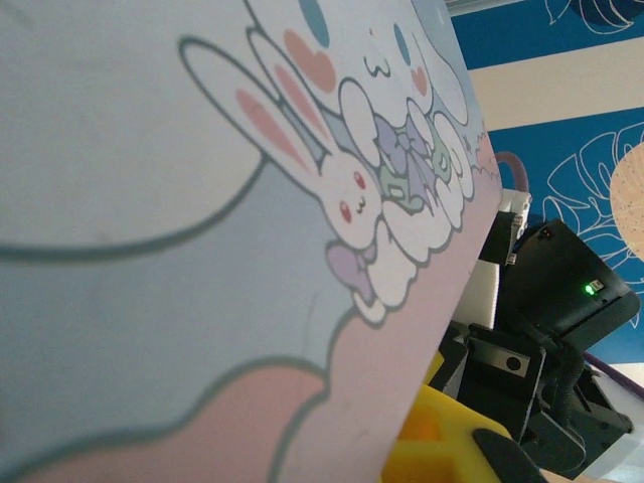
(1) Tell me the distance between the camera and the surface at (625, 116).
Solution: approx. 64.1 centimetres
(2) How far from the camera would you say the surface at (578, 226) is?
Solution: approx. 66.0 centimetres
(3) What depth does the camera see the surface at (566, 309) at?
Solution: approx. 22.5 centimetres
